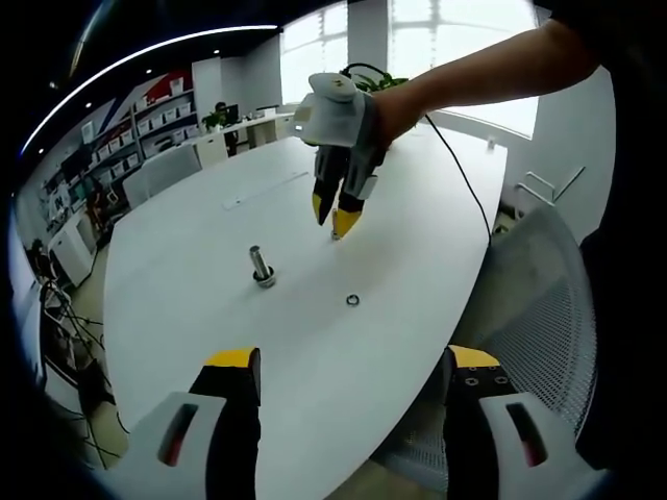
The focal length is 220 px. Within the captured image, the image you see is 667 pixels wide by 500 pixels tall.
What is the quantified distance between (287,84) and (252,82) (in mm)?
1105

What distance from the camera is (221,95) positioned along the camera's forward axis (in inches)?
124.88

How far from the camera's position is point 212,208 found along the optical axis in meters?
0.54

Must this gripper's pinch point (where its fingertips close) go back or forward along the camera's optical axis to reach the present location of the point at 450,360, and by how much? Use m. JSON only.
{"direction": "back", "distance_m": 0.025}

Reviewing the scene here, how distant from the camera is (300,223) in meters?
0.45

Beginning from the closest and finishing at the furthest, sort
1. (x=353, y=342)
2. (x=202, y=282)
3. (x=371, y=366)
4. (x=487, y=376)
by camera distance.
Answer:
(x=487, y=376), (x=371, y=366), (x=353, y=342), (x=202, y=282)

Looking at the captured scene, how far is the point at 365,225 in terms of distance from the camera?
1.440 ft

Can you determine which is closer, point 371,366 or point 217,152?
point 371,366

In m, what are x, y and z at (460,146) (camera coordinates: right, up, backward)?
(0.684, 0.648, -1.075)

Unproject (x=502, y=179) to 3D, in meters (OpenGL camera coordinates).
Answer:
(0.648, 0.310, -0.702)

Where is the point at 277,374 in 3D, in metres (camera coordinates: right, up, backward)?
(-0.079, -0.139, -0.221)

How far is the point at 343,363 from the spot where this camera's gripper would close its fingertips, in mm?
136

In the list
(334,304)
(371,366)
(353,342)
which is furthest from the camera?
(334,304)

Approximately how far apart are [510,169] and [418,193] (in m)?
1.97

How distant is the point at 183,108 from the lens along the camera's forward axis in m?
2.74

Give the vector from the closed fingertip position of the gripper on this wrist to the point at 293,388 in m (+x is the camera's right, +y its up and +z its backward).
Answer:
(-0.062, -0.090, -0.094)

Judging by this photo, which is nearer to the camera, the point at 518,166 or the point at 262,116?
the point at 518,166

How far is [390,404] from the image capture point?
0.634ft

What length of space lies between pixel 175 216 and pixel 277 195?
0.35 metres

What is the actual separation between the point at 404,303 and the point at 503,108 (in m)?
2.42

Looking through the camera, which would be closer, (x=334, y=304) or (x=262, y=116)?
(x=334, y=304)

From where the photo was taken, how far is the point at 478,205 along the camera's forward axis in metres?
0.52

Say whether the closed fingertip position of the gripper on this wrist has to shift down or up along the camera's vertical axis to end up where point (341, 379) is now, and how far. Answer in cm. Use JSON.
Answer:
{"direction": "down", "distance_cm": 8.1}

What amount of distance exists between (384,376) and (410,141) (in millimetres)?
1190

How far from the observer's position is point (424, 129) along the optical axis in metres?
1.44

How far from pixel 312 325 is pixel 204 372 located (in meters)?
0.20

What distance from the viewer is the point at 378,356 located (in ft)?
0.78
